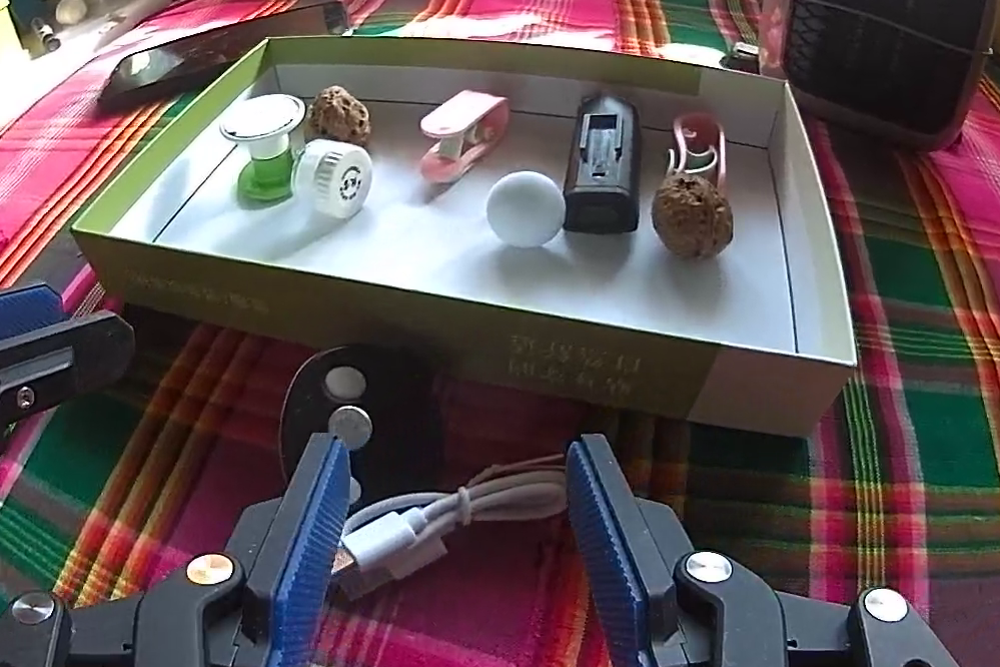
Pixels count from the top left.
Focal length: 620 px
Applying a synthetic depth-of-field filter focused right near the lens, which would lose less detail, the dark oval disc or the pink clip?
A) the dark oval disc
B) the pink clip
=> A
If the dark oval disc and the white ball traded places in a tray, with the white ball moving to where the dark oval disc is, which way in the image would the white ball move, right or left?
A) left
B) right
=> A
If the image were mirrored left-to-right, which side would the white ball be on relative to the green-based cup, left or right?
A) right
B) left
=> B
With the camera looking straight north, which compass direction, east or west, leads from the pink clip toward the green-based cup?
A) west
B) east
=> A
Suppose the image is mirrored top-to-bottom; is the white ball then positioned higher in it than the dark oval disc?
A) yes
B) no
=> B
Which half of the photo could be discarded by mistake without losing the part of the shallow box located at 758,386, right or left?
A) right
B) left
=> B
